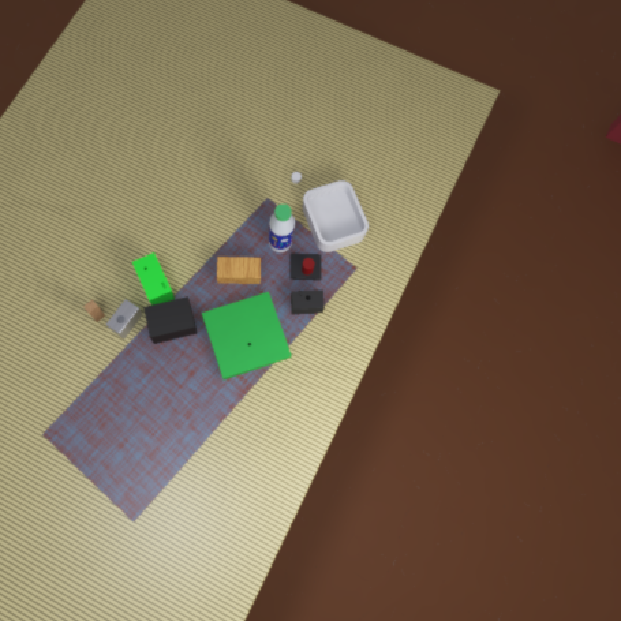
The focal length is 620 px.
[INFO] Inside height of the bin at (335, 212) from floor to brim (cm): 3.1 cm
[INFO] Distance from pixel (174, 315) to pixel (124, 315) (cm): 9.4 cm
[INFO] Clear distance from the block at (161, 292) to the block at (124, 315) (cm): 2.3 cm
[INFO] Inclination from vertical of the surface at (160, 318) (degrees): 90°
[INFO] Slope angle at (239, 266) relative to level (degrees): 0°
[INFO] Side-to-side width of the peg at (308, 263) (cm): 2.3 cm
